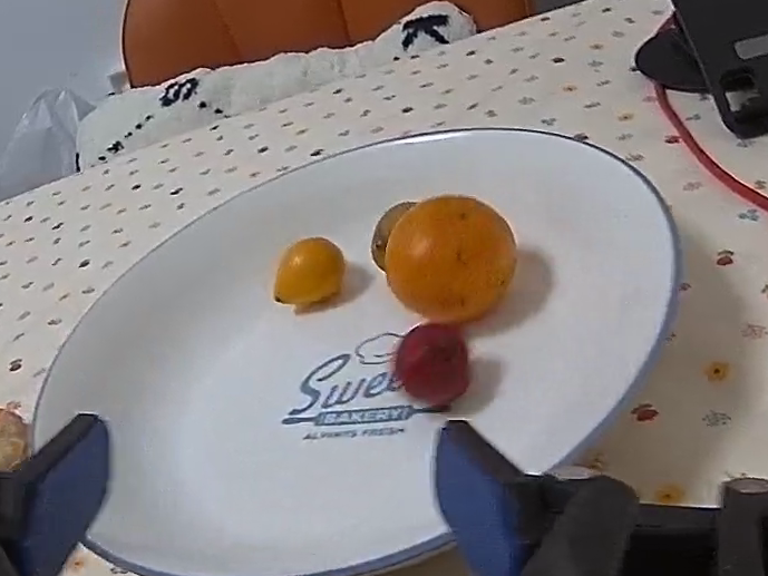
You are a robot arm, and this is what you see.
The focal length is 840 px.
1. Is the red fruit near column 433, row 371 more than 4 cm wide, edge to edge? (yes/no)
no
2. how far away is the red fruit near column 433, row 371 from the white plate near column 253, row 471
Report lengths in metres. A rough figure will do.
0.06
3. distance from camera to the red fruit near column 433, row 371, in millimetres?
234
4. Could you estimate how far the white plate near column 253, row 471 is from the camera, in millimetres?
250
